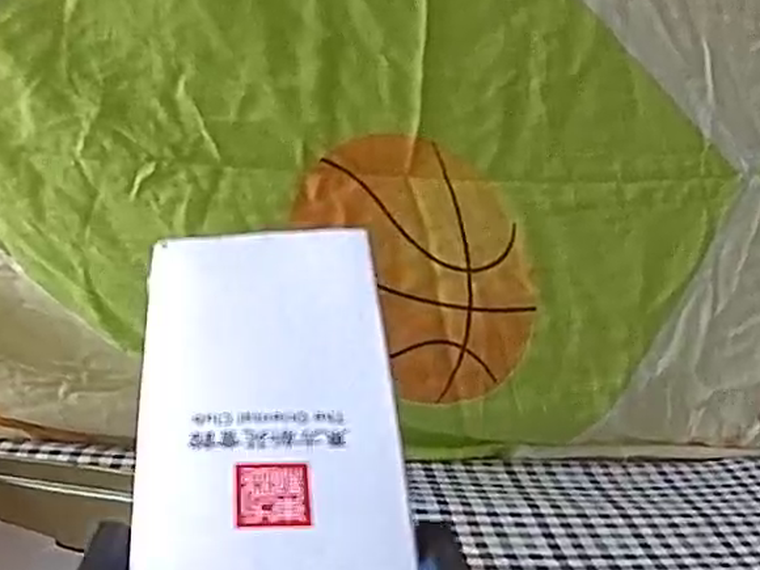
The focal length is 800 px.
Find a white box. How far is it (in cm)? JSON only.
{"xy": [275, 554], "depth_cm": 10.7}
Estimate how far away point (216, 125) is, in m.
0.43
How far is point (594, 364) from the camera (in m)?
0.48
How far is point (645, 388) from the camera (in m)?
0.49
